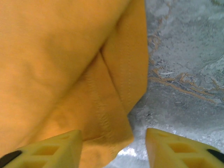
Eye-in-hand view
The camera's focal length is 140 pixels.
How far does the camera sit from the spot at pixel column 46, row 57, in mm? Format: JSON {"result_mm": 101}
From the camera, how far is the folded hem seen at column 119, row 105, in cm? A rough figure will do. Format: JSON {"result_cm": 11}
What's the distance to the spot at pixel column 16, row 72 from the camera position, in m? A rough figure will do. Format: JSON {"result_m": 0.10}
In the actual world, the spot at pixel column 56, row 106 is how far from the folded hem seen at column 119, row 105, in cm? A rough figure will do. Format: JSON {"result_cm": 5}
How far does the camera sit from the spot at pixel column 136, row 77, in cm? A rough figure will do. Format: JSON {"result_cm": 11}
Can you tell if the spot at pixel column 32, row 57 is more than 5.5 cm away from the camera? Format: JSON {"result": true}
